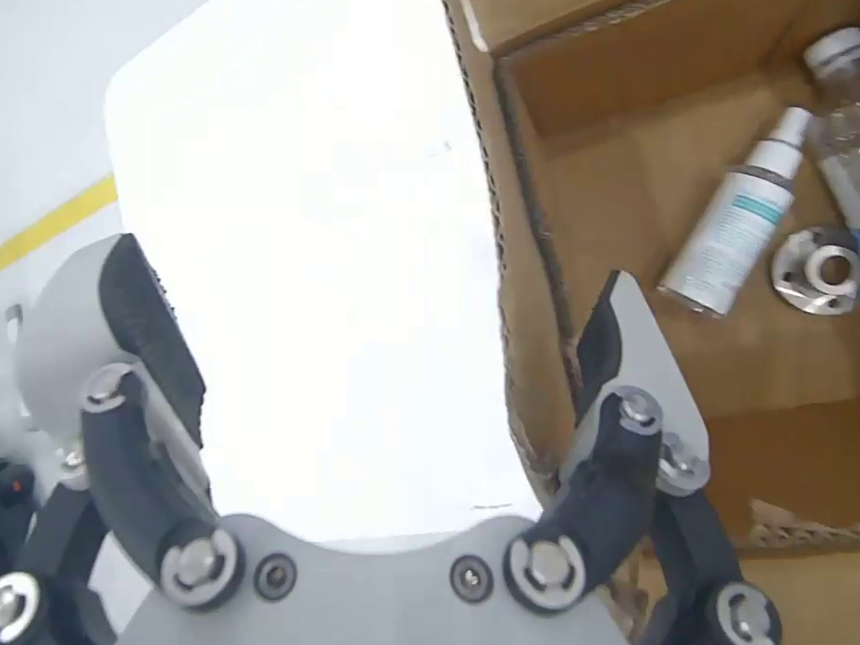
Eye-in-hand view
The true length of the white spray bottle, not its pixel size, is 5 in.
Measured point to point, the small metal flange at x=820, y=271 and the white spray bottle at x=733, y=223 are 3 in apart.
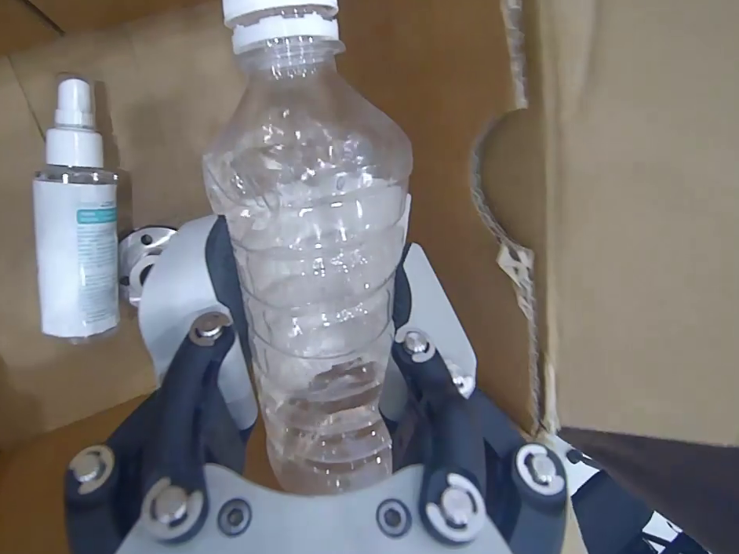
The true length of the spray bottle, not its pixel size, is 5 in.
